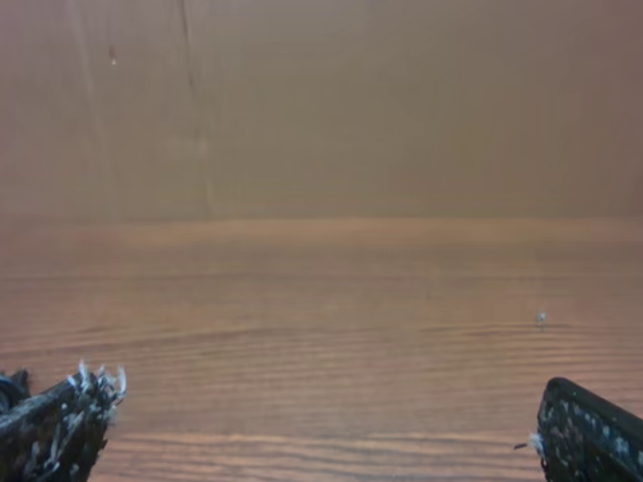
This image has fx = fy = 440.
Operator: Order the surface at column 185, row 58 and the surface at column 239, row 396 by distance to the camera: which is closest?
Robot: the surface at column 239, row 396
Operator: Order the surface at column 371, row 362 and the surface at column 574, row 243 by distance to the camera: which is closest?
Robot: the surface at column 371, row 362
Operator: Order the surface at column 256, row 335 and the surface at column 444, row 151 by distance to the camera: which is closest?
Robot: the surface at column 256, row 335
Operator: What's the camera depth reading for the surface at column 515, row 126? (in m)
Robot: around 0.569 meters
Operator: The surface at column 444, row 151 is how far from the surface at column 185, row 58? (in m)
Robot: around 0.358 meters
